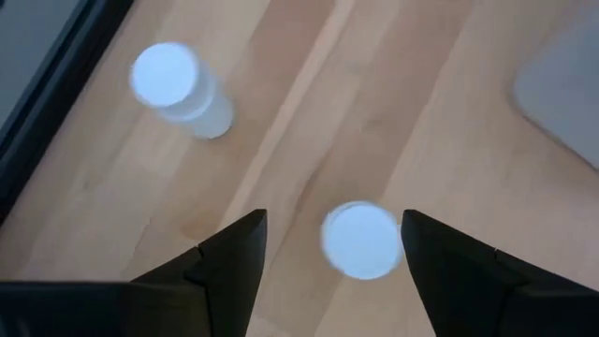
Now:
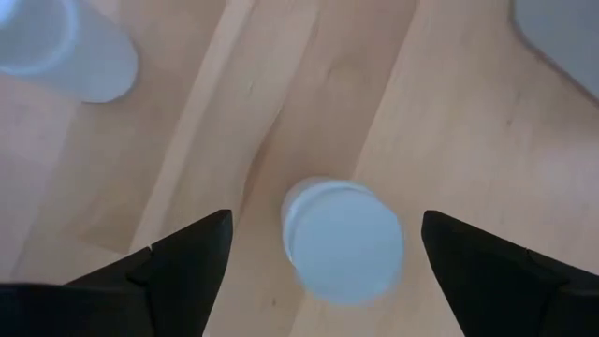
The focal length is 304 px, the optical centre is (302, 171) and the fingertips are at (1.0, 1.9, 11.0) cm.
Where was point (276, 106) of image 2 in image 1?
[325, 147]
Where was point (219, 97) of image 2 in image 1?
[286, 139]
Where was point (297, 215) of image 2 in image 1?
[331, 227]
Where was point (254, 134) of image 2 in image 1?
[308, 166]
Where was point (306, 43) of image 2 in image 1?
[351, 104]
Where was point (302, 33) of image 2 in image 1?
[349, 97]
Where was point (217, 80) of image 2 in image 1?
[286, 127]
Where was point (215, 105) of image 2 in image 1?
[282, 144]
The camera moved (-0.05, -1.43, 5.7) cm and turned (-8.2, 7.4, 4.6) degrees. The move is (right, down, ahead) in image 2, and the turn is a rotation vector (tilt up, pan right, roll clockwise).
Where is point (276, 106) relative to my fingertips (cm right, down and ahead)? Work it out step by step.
In image 1: (325, 147)
Lens distortion: small
Corrected for the turn = (325, 147) rotated by (8.2, -7.4, -4.6) degrees = (282, 102)
Parallax in x = 282 - 276 = 6 px, too small to triangulate
Depth: about 16.4 cm
Right of the camera = (x - centre x) * depth / focal length = (276 - 302) * 16.4 / 304 = -1.4 cm
Down from the camera = (y - centre y) * depth / focal length = (106 - 171) * 16.4 / 304 = -3.5 cm
Offset = (right, down, depth) - fingertips = (-1.4, -3.5, 16.4) - (1.0, 1.9, 11.0) = (-2.4, -5.4, 5.4) cm
Between the fingers? no
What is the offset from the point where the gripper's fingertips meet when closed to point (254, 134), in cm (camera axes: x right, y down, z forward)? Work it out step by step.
In image 1: (308, 166)
Lens distortion: small, but the parallax is too slight for a reliable depth
Depth: about 16.3 cm
Right of the camera = (x - centre x) * depth / focal length = (254 - 302) * 16.3 / 304 = -2.6 cm
Down from the camera = (y - centre y) * depth / focal length = (134 - 171) * 16.3 / 304 = -2.0 cm
Offset = (right, down, depth) - fingertips = (-2.6, -2.0, 16.3) - (1.0, 1.9, 11.0) = (-3.6, -3.9, 5.3) cm
Between the fingers? no
